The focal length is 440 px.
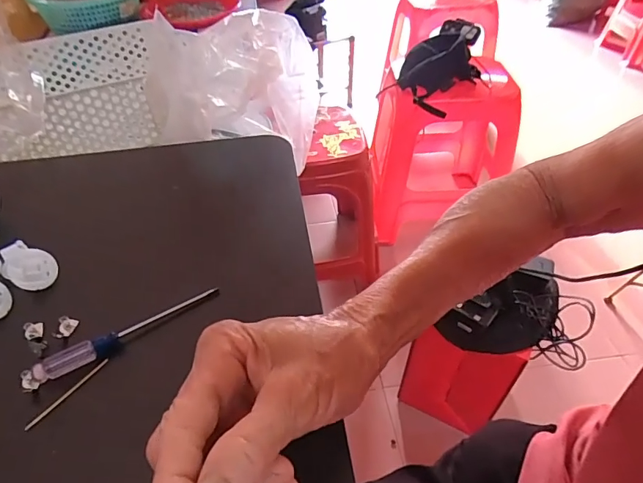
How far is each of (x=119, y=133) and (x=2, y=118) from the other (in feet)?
0.463

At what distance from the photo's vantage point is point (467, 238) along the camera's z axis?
0.306m

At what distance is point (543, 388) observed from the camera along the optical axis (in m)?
1.164

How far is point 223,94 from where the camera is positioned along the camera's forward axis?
497 mm

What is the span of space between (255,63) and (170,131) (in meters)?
0.138

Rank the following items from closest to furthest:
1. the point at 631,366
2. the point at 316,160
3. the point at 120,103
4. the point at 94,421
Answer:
the point at 94,421
the point at 120,103
the point at 316,160
the point at 631,366

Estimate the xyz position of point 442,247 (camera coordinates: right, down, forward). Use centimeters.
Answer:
(7.8, 0.4, 29.2)

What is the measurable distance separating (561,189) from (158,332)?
0.304m

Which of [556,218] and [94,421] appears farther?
[556,218]

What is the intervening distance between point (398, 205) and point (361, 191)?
0.257m

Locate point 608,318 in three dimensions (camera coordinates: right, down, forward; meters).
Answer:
(0.731, 0.197, 1.163)

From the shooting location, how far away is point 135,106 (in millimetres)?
607

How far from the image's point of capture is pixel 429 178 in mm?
1754

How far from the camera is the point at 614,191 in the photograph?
0.292 metres

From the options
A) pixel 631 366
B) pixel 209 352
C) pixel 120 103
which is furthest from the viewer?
pixel 631 366

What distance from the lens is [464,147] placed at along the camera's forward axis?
1.628 m

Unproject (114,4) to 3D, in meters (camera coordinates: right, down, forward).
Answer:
(-0.461, -0.527, 0.969)

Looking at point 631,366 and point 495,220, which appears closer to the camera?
point 495,220

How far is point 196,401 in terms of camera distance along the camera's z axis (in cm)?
18.6

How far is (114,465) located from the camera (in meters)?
0.273

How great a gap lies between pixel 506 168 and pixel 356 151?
544 millimetres

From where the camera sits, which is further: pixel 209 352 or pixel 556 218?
pixel 556 218

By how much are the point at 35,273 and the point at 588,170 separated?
40.5 centimetres
